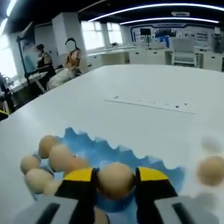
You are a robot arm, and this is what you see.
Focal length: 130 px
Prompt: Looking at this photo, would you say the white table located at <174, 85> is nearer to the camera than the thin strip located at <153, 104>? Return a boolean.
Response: false

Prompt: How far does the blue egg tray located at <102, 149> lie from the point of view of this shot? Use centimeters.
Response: about 20.0 cm

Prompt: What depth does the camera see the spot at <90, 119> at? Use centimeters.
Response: about 33.4 cm

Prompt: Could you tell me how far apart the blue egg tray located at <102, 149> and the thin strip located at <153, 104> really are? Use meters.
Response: about 0.216 m

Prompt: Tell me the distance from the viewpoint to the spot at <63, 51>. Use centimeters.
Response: about 379.6 cm

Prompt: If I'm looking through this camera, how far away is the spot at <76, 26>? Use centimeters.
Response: about 362.6 cm

